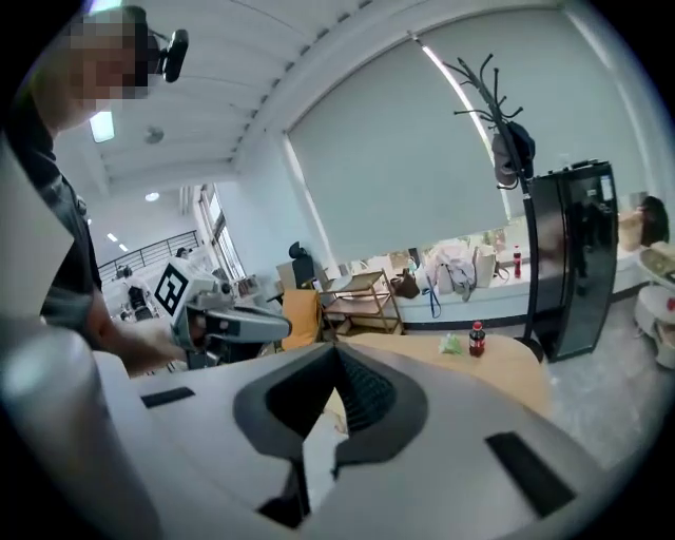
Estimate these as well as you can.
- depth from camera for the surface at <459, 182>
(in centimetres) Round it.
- 95 centimetres
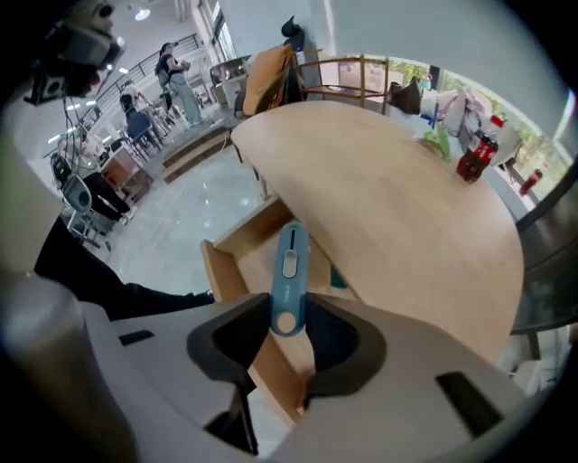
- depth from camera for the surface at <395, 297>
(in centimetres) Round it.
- 12 centimetres
